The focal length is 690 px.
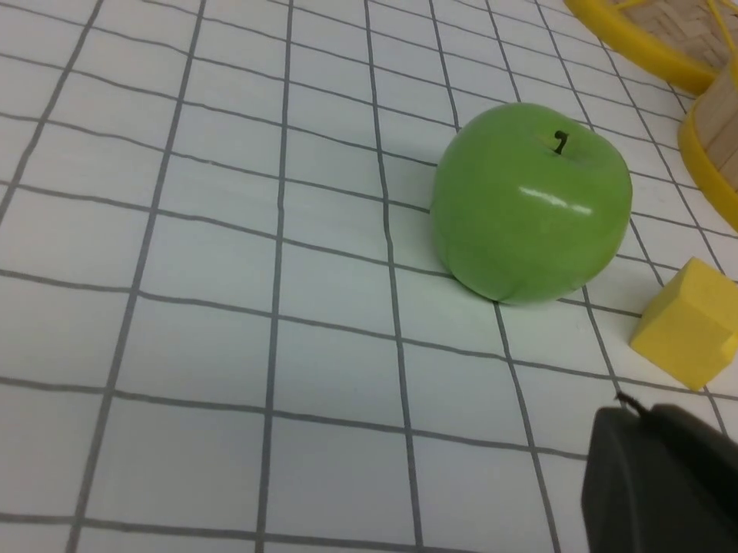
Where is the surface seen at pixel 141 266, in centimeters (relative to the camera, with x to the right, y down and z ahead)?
(-8.1, -0.4, 24.7)

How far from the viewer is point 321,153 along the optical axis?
0.325m

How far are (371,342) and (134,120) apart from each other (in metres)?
0.142

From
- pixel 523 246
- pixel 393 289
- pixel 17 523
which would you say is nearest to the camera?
pixel 17 523

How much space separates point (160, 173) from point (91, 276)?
0.201 feet

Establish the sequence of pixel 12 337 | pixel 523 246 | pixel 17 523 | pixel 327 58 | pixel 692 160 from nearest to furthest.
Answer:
pixel 17 523
pixel 12 337
pixel 523 246
pixel 327 58
pixel 692 160

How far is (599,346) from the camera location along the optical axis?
299mm

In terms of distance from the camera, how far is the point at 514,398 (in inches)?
10.33

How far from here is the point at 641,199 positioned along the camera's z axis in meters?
0.396

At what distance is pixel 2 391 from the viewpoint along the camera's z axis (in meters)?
0.201

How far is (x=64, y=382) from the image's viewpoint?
0.209m

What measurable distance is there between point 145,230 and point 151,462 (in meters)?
0.094

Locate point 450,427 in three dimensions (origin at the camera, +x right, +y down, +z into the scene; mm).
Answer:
(29, 53, 244)

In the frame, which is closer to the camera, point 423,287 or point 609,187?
point 609,187

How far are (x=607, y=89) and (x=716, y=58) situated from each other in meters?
0.117

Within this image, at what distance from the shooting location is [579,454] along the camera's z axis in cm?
25.5

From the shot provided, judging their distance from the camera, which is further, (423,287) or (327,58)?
(327,58)

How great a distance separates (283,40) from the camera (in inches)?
15.01

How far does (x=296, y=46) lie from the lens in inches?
15.03

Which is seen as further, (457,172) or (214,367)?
(457,172)

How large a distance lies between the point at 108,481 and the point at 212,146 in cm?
15.8

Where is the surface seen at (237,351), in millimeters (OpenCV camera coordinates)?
(-45, 26, 236)

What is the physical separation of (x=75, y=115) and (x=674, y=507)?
0.273 m
